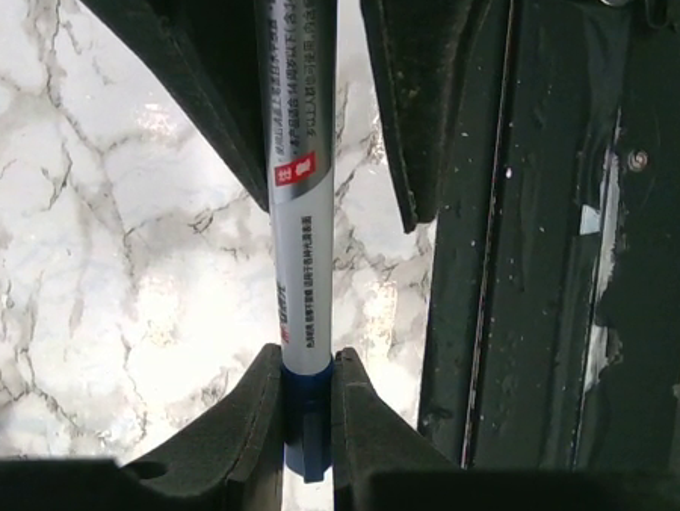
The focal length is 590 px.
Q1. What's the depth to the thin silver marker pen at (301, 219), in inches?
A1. About 3.6 inches

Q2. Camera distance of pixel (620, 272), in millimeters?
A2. About 336 millimeters

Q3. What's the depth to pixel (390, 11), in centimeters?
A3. About 6.2 centimeters

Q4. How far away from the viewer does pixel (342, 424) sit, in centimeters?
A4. About 9.3 centimeters

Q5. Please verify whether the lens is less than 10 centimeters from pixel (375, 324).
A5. No

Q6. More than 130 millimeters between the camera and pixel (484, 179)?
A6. Yes

